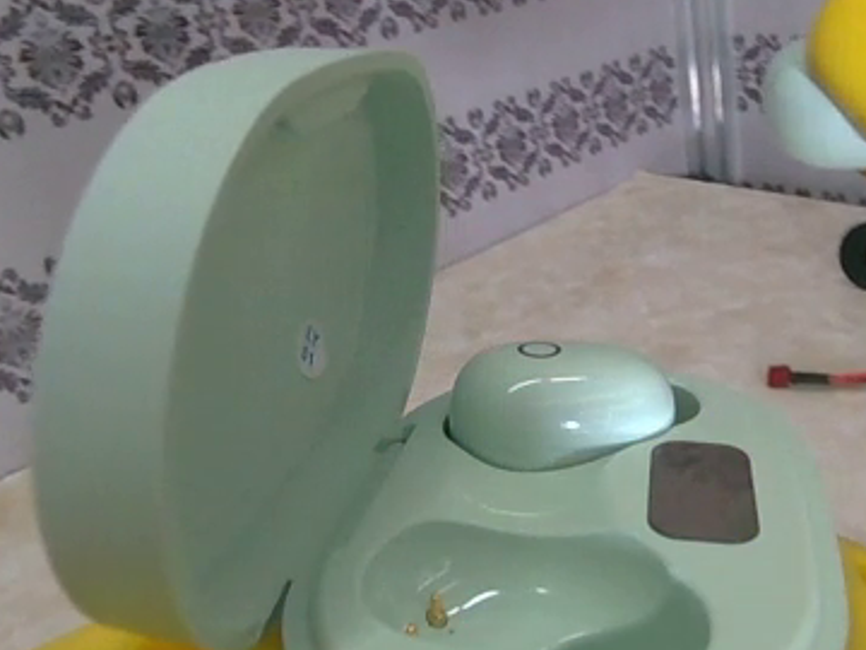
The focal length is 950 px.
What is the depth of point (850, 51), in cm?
8.5
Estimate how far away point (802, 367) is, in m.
0.497
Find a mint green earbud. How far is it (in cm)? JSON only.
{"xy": [535, 405], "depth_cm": 8.4}
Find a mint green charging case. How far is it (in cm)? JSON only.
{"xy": [239, 485], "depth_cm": 6.5}
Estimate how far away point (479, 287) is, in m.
0.647
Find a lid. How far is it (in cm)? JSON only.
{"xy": [155, 516], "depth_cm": 4.9}
